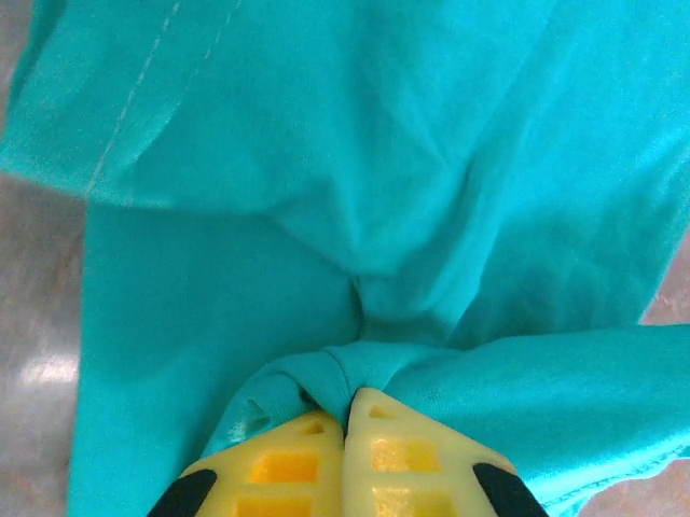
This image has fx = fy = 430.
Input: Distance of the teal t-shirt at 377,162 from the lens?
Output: ~0.095m
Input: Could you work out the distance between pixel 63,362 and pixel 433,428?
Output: ~0.082m
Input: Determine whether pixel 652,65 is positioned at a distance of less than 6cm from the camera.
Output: Nope
